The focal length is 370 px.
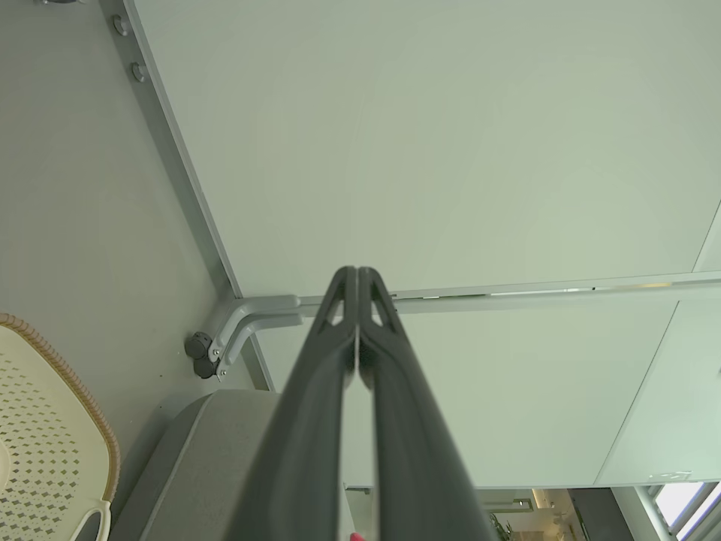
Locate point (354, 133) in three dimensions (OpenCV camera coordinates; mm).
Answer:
(-11, -276, 728)

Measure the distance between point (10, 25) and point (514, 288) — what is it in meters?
1.08

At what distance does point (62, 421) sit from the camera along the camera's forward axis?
0.42 m

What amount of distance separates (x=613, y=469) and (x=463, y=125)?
4.829 feet

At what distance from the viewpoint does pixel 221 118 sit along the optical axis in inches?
28.27

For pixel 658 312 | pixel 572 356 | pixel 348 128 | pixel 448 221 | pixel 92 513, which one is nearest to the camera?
pixel 92 513

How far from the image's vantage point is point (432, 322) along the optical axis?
3.344 feet

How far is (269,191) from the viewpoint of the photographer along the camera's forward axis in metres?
0.81

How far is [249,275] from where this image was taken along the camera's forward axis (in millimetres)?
958

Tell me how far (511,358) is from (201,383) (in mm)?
851

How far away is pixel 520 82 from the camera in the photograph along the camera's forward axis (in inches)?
25.96

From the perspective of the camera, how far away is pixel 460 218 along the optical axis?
2.735 feet

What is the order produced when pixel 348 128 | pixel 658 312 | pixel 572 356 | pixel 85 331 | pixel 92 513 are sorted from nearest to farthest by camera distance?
1. pixel 92 513
2. pixel 85 331
3. pixel 348 128
4. pixel 658 312
5. pixel 572 356

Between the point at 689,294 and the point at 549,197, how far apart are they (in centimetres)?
48.4

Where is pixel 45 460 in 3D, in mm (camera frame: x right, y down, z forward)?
(-395, 241, 436)

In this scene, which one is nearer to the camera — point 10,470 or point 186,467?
point 10,470

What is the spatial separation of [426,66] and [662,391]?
3.924ft

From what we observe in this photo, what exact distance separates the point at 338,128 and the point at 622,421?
131.1 cm

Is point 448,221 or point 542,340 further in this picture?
point 542,340

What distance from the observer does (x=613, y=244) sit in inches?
33.50

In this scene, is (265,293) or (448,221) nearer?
(448,221)

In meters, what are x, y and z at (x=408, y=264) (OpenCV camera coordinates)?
(0.120, -0.015, 0.916)

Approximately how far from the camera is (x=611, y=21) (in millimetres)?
592
